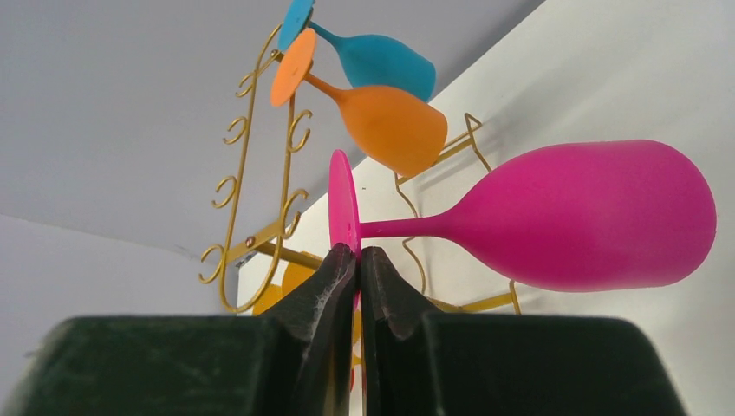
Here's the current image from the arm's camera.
Please report the distance between the lens and pixel (x=591, y=283). (in m)
0.165 meters

Please report the distance between the lens and pixel (x=594, y=159). (in m)
0.171 meters

Please report the distance between the lens and pixel (x=665, y=289). (in m)
0.355 meters

